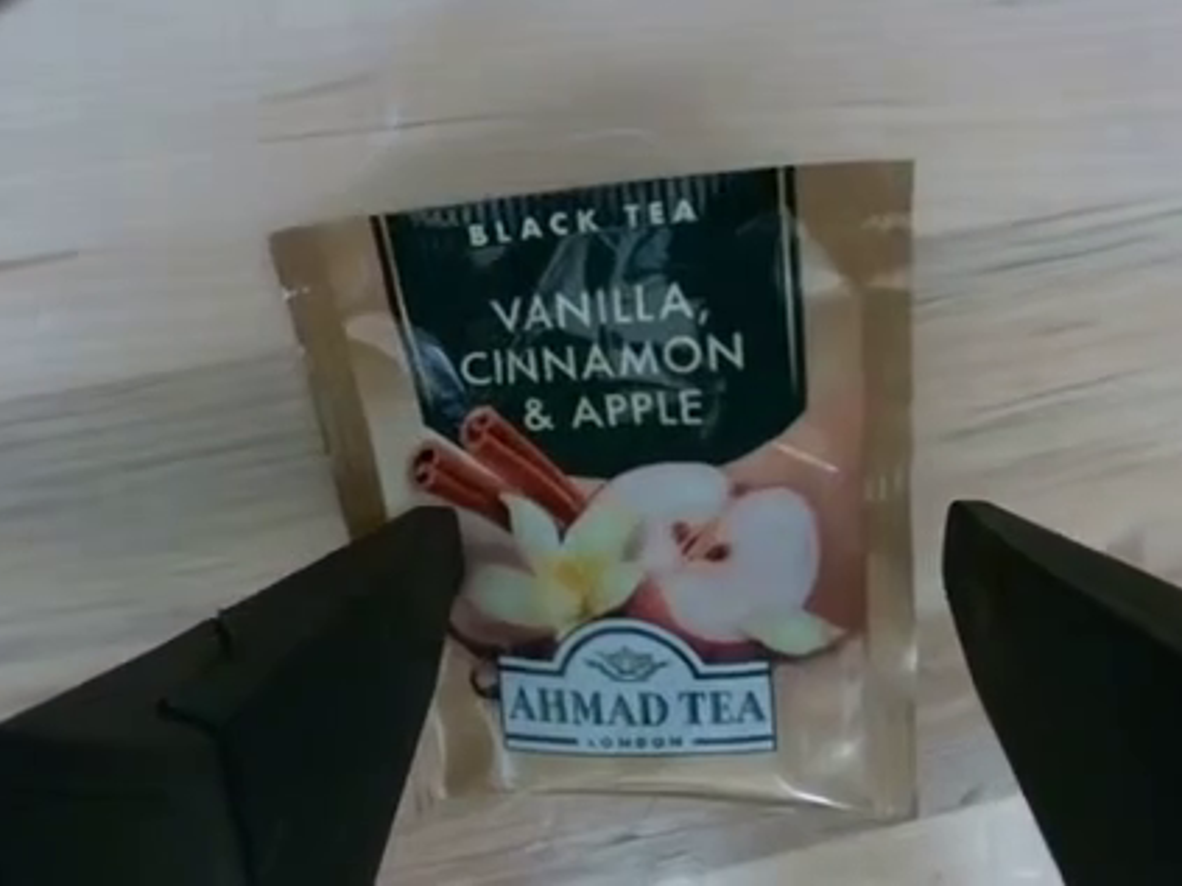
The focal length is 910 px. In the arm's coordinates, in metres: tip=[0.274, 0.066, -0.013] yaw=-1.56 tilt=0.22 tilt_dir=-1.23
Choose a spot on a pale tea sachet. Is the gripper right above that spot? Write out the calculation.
Pale tea sachet: at (616, 510)
Going straight down, the gripper lands at: (704, 548)
Error right in the image ≈ -0.012 m
Error up in the image ≈ 0.009 m
Image right, in the arm's axes = (cos(yaw), sin(yaw)) = (cos(-1.56), sin(-1.56)) = (0.011, -1.000)
Image up, in the arm's axes = (-sin(yaw), cos(yaw)) = (1.000, 0.011)
Move = error right × image right + error up × image up = -0.012 × (0.011, -1.000) + 0.009 × (1.000, 0.011) = (0.009, 0.012) m
Goal = tip + move = (0.274, 0.066) + (0.009, 0.012) = (0.283, 0.078) m
Distance to move = √(0.009² + 0.012²) = 0.015 m
Lined up (within 0.02 m)? 0.015 < 0.02, so yes
